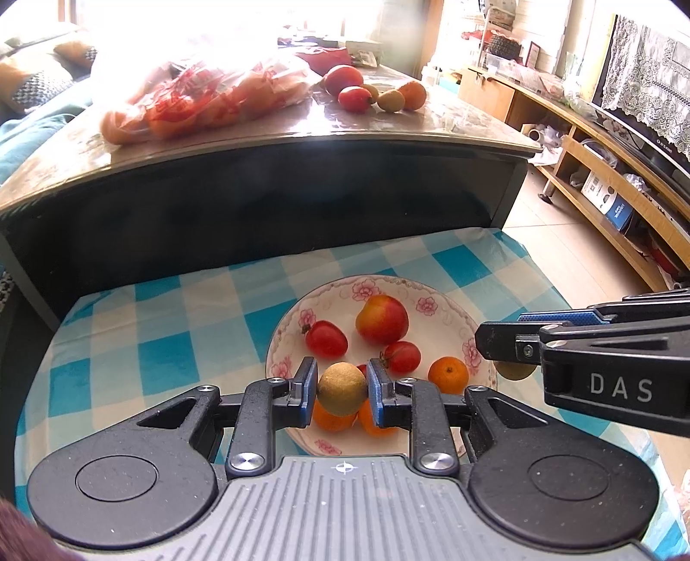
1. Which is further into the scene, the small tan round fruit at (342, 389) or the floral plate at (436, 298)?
That would be the floral plate.
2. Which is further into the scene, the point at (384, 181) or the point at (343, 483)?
That would be the point at (384, 181).
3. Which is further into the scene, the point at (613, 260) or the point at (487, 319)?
That would be the point at (613, 260).
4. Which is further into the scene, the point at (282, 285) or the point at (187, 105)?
That would be the point at (282, 285).
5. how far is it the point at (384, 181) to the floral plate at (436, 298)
Close to 129 millimetres.
